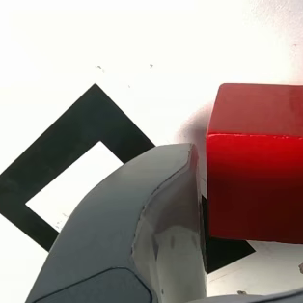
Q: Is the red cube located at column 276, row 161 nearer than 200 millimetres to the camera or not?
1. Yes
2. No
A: 1
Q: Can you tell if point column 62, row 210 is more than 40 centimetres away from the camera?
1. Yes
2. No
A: 2
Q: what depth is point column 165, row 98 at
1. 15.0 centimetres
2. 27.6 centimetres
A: 1
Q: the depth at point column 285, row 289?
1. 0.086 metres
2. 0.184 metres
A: 2
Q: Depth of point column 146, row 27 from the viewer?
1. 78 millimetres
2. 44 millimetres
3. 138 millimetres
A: 3
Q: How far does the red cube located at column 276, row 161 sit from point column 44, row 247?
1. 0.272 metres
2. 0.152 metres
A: 2
